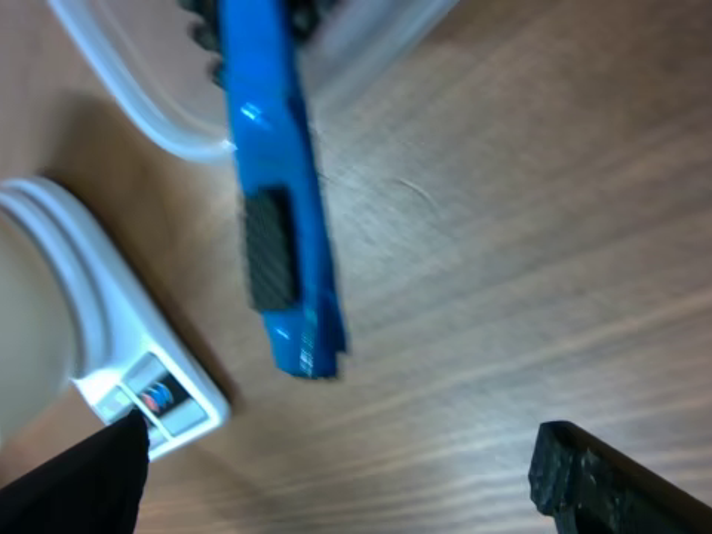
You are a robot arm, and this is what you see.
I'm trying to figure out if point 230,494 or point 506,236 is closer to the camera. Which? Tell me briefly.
Looking at point 230,494 and point 506,236, the camera sits closer to point 506,236.
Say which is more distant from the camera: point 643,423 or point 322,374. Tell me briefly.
Of point 643,423 and point 322,374, the more remote from the camera is point 643,423.
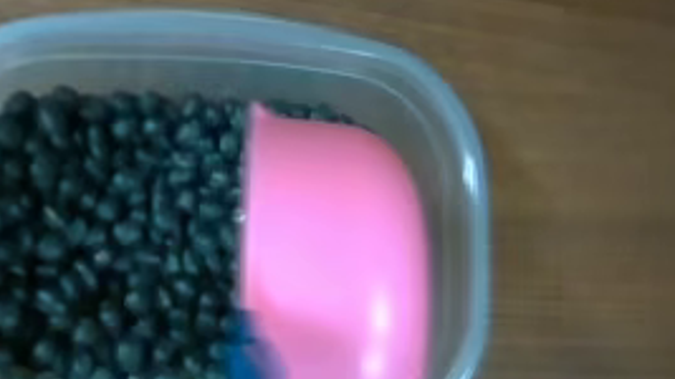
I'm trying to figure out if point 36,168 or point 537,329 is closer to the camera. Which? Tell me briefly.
Looking at point 36,168 and point 537,329, the camera sits closer to point 36,168.
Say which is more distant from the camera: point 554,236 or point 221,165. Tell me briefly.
Of point 554,236 and point 221,165, the more remote from the camera is point 554,236.
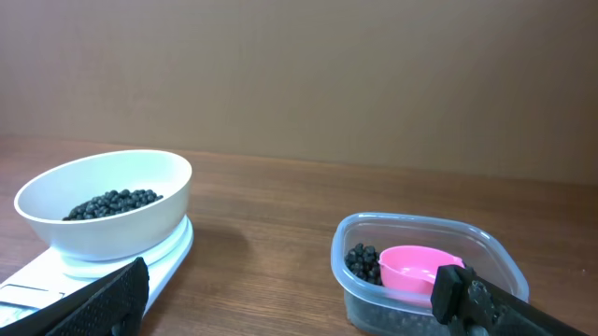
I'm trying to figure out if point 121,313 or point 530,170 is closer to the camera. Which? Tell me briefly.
Looking at point 121,313 and point 530,170, the camera sits closer to point 121,313.
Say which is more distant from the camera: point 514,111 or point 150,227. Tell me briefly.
Of point 514,111 and point 150,227, the more remote from the camera is point 514,111.
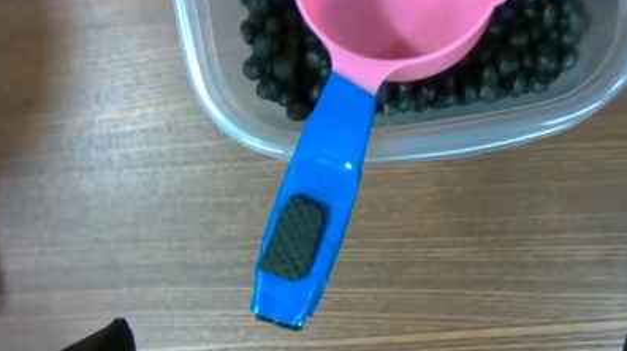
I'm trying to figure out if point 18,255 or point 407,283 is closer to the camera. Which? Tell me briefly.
Looking at point 18,255 and point 407,283, the camera sits closer to point 407,283.
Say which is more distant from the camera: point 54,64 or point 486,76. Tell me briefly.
Of point 54,64 and point 486,76, the more remote from the camera is point 54,64.
